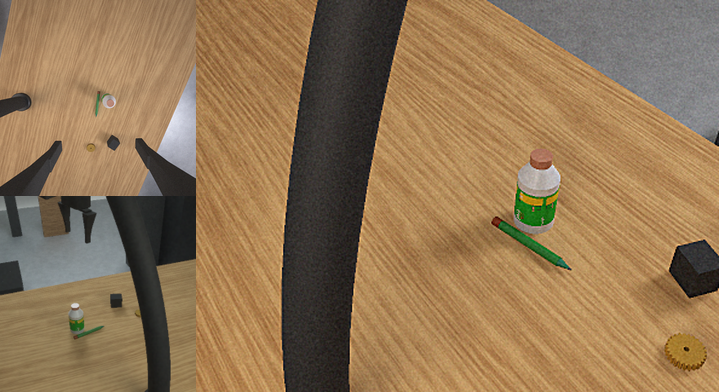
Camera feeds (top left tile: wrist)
### Tell me if the marker at (97, 102) is nearer to the camera than 200 millimeters. Format: JSON
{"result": false}

### how far between point (67, 6) and the block at (113, 142)
I need it in mm. Format: JSON
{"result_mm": 677}

### Does the bottle at (108, 100) lie beyond 900 millimeters of the camera? Format: JSON
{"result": false}

### How far apart are the bottle at (108, 100) and the gear at (91, 147) in real space, point to point? I need it in mm. Format: JSON
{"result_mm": 313}

### For this image, determine the depth of the block at (113, 142). I need it in mm. Format: JSON
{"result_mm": 539}

### camera to point (189, 109) distance pls
I need it in mm. Format: JSON
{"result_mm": 1316}

### Estimate how far from the lens the gear at (91, 147) is. I need it in mm. Format: JSON
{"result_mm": 588}

### How much more distant from the viewpoint is point (19, 168) than point (67, 6)? I need it in mm. Format: JSON
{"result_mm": 107}

